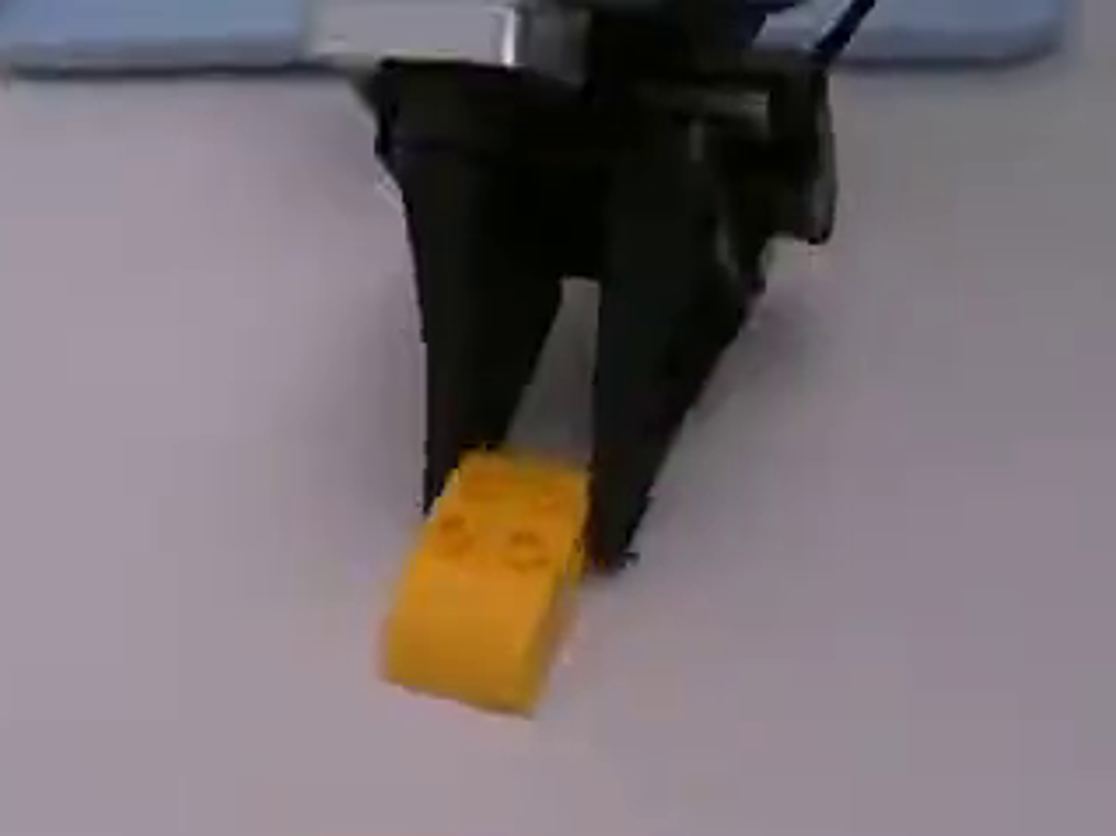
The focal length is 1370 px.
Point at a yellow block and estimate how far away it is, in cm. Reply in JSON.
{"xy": [481, 613], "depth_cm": 27.1}
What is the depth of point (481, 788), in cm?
26.3
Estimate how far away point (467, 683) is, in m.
0.275
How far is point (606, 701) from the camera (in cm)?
27.6
